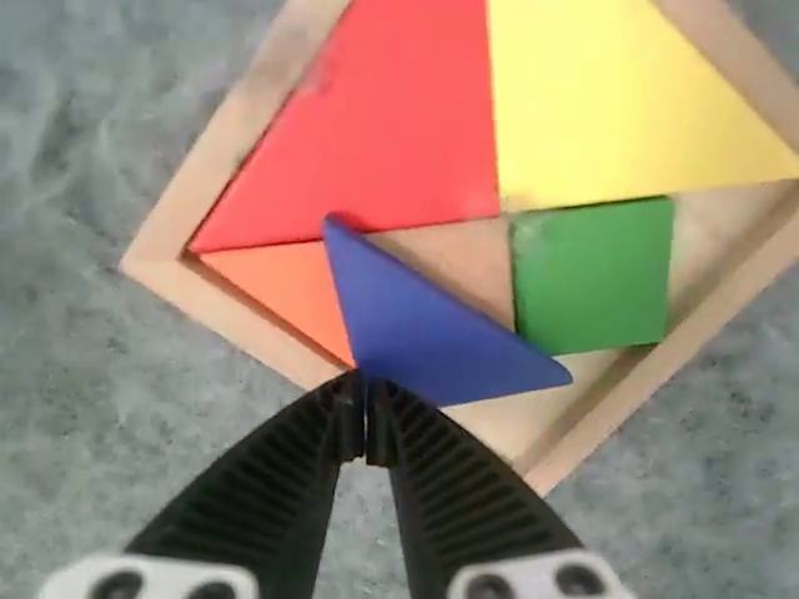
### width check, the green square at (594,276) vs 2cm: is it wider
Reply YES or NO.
YES

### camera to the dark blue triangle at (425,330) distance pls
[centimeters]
I'd say 12.9cm.

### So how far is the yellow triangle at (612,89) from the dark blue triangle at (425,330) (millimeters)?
65mm or so.

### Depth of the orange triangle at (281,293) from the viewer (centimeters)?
Its depth is about 13.0cm.

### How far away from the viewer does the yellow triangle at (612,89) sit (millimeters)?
That's 119mm.

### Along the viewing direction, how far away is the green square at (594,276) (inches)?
5.2in.

